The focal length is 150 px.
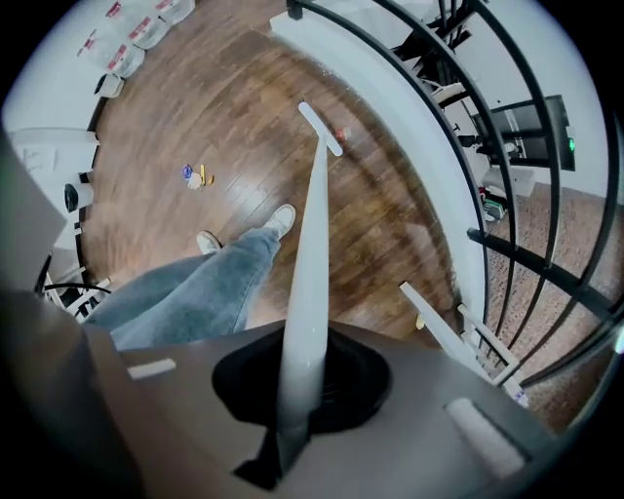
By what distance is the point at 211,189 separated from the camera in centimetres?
61.3

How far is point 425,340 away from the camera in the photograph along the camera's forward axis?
3.443ft

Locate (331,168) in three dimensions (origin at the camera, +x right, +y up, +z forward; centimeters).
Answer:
(9.4, 33.9, 59.1)

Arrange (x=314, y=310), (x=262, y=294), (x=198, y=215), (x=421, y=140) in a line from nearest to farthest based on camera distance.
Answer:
(x=314, y=310) → (x=421, y=140) → (x=198, y=215) → (x=262, y=294)

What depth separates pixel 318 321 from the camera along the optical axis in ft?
0.28

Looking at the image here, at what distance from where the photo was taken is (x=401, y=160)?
569 mm

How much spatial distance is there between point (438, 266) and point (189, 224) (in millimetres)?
1517

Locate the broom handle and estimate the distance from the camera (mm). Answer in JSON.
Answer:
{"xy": [313, 244], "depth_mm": 112}

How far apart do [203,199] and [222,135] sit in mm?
321

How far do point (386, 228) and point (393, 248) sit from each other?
12.3 centimetres

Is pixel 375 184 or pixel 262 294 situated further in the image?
pixel 262 294

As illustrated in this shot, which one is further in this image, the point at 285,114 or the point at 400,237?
the point at 400,237

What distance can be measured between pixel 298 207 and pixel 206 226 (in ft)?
1.64

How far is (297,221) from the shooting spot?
67.5 centimetres

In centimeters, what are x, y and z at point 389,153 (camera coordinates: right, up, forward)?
(36.8, 42.6, 56.1)

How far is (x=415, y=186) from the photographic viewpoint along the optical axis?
24.03 inches

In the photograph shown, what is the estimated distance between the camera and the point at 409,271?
2.553 feet

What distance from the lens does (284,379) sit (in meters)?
0.07
